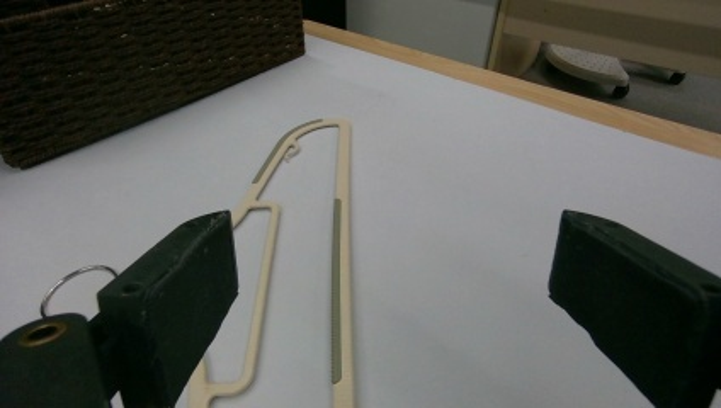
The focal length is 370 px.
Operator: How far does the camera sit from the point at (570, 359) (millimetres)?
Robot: 211 mm.
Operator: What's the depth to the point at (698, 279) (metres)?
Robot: 0.064 m.
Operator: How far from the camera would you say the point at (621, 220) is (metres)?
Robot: 0.289 m.
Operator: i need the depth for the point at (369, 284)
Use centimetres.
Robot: 25.2 cm.
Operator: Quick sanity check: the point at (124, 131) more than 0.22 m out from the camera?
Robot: Yes.
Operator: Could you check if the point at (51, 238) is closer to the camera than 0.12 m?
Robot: No.
